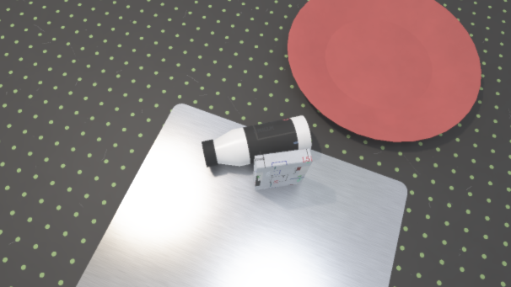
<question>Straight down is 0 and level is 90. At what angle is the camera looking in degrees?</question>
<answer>22 deg.</answer>
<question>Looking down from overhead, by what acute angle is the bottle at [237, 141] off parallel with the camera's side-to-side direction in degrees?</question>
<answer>13 deg.</answer>
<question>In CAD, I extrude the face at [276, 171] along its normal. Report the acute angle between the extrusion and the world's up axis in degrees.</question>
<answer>90 deg.</answer>
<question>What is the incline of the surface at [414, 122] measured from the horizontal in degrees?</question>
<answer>23 deg.</answer>
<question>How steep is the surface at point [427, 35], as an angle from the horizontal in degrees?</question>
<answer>18 deg.</answer>
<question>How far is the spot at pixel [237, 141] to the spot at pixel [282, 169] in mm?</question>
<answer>65 mm.</answer>
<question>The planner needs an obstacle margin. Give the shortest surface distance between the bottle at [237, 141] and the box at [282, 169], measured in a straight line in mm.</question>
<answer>13 mm.</answer>
